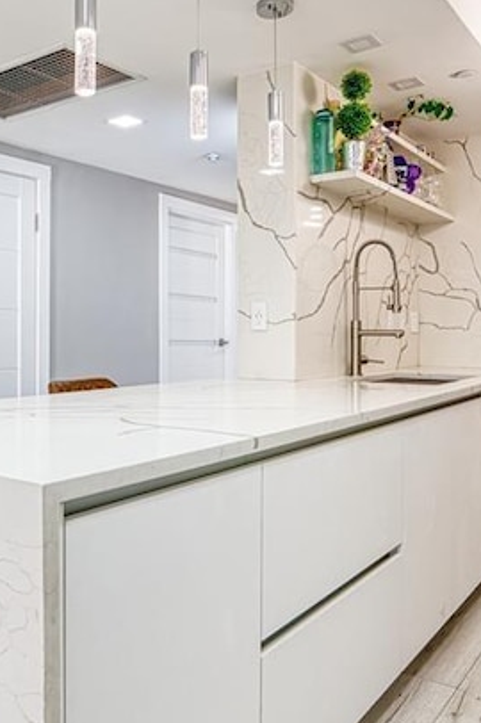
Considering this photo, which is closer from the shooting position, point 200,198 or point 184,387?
point 184,387

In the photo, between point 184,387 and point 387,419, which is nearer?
point 387,419

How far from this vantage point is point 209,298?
5.88 meters

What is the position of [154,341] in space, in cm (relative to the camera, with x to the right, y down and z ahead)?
(-68, -15, 523)

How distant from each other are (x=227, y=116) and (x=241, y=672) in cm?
296

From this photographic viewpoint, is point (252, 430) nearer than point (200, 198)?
Yes

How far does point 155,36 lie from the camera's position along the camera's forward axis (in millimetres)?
2671

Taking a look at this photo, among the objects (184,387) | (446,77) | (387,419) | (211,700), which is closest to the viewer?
(211,700)

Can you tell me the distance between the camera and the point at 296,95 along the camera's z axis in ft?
9.92

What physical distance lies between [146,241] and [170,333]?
739mm

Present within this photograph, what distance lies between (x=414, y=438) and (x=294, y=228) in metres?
1.18

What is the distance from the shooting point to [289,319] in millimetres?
3046

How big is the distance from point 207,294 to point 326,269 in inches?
104

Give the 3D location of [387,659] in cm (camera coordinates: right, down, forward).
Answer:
(39, 82, 201)

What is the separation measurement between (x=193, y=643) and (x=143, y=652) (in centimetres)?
14

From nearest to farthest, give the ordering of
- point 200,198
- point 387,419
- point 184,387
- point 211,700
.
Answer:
point 211,700
point 387,419
point 184,387
point 200,198

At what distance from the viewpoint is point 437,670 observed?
2402mm

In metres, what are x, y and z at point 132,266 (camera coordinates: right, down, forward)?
(-0.80, -0.68, 5.00)

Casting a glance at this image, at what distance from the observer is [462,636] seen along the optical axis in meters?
2.69

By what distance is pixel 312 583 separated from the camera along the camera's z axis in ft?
5.14

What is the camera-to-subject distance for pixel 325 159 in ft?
10.1

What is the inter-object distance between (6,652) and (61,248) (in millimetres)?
3766

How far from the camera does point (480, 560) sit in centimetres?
291
